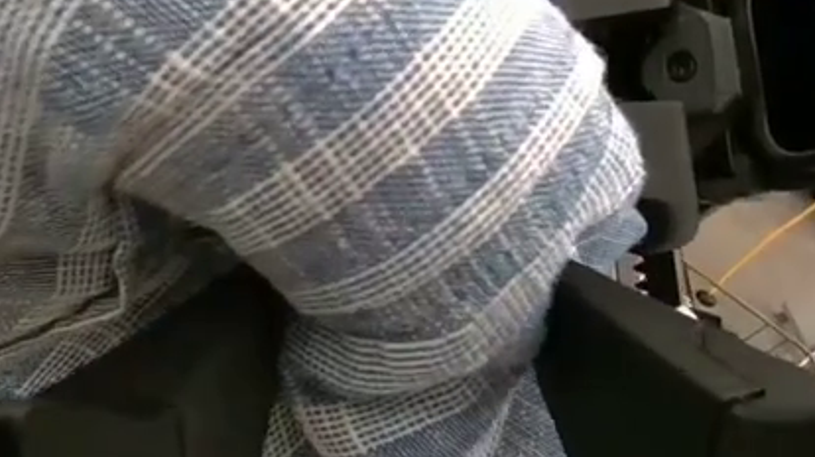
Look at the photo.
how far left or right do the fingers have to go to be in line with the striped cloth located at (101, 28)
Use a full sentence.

Taken left-right from the claw, the striped cloth located at (101, 28) is located 3 cm to the left.

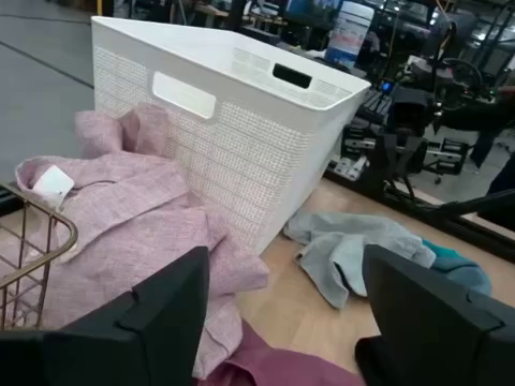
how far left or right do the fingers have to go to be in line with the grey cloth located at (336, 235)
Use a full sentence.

Taken left-right from the claw, the grey cloth located at (336, 235) is located 11 cm to the right.

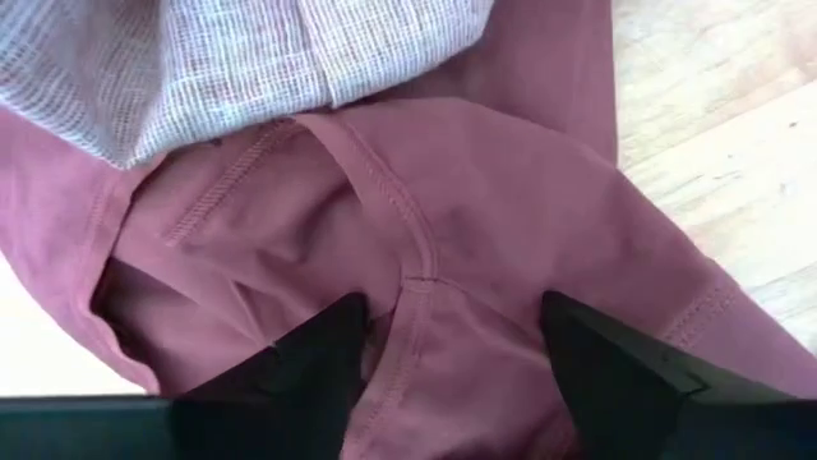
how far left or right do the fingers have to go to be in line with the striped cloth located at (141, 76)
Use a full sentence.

Taken left-right from the claw, the striped cloth located at (141, 76) is located 6 cm to the left.

